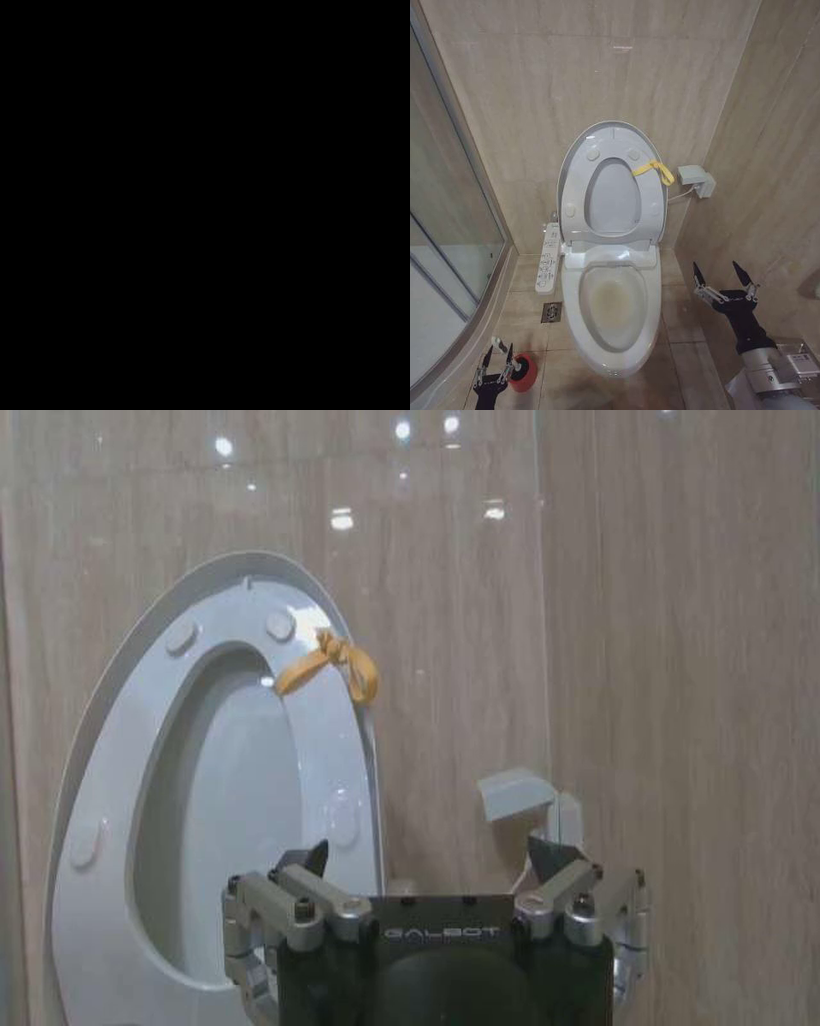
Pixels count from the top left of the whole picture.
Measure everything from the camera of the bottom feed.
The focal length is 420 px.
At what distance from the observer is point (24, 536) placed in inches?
31.79

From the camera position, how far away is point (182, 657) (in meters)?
0.497

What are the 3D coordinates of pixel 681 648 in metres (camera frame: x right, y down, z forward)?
(0.260, -0.053, 0.401)

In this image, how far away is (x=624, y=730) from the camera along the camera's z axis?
510 millimetres

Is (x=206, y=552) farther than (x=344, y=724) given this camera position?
Yes

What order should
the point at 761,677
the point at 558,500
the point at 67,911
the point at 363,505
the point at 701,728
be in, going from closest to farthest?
the point at 761,677
the point at 701,728
the point at 67,911
the point at 558,500
the point at 363,505

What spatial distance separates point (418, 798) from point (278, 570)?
0.412m

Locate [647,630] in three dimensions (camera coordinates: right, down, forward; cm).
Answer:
(25.7, -7.4, 45.3)

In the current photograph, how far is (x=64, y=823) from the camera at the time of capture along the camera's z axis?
0.452 metres

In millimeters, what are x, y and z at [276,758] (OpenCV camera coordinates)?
(-165, 33, 510)

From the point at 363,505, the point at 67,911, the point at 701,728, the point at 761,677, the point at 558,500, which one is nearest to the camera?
the point at 761,677

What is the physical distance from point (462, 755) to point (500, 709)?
97 mm

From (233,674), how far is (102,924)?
242 mm

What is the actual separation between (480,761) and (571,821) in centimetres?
19.7

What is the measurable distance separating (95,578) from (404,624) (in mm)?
600

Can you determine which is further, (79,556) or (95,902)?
(79,556)

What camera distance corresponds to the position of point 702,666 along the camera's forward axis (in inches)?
14.67

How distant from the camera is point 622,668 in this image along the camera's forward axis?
1.676 ft

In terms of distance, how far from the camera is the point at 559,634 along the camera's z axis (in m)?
0.718

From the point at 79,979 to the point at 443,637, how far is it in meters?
0.628

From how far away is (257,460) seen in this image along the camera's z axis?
792 mm

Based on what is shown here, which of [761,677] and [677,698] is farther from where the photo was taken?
[677,698]

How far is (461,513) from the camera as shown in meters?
0.786
